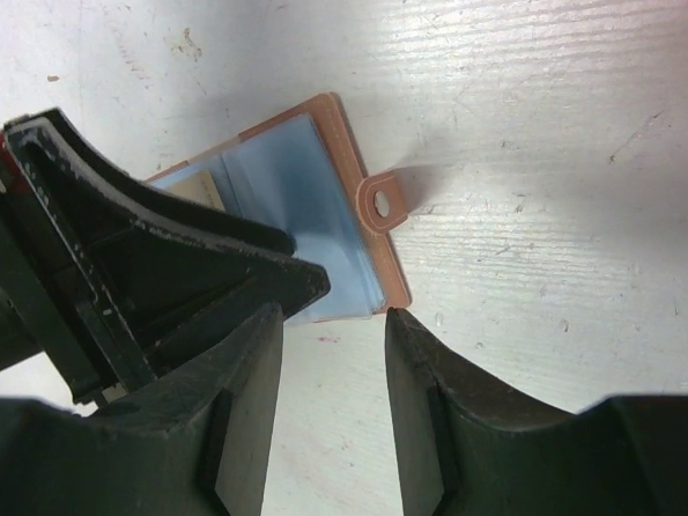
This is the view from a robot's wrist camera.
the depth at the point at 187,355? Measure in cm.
18.2 cm
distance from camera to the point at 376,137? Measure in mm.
216 mm
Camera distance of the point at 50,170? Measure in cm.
14.5 cm
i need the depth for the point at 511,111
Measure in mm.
184 mm
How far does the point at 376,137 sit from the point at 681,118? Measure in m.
0.110 m
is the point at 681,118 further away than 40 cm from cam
nope
